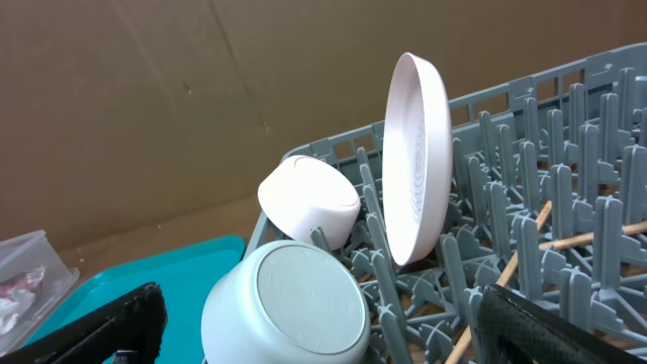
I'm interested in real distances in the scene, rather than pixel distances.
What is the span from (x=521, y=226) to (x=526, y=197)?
0.449 feet

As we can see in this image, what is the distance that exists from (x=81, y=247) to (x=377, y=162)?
69.1cm

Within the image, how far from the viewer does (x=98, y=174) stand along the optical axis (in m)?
0.665

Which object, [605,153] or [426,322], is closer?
[426,322]

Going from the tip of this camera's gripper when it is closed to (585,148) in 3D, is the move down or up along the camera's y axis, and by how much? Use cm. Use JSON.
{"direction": "up", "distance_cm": 6.6}

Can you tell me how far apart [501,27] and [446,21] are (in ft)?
0.287

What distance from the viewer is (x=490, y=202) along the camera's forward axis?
10.82 inches

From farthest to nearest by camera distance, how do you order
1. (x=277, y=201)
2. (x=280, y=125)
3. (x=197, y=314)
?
(x=280, y=125) → (x=197, y=314) → (x=277, y=201)

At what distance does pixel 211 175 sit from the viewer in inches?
25.58

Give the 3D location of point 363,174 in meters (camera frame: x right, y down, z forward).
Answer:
(0.058, -0.008, 0.451)

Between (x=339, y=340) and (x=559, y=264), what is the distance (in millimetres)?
193

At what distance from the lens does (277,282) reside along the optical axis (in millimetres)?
213

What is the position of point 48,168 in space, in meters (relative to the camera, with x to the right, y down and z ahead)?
(-0.560, -0.025, 0.667)

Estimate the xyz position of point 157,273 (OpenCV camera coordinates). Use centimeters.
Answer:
(-25.6, 14.5, 51.0)

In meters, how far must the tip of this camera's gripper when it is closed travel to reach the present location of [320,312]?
0.127

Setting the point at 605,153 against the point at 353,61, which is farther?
the point at 353,61

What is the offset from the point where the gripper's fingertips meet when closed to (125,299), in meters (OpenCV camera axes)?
(-0.047, -0.006, -0.015)

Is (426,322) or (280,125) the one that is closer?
(426,322)

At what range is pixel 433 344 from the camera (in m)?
0.236

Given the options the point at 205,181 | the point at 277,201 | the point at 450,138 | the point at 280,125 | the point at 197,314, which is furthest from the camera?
the point at 205,181

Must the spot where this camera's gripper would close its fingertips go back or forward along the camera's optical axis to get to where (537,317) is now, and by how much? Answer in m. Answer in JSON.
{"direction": "back", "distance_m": 0.023}

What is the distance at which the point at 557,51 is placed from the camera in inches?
20.39

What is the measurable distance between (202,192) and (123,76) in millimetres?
252

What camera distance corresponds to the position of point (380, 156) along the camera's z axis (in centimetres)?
48.4

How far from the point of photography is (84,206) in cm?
70.4

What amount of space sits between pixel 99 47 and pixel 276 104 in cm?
31.3

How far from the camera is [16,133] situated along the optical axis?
63.5 cm
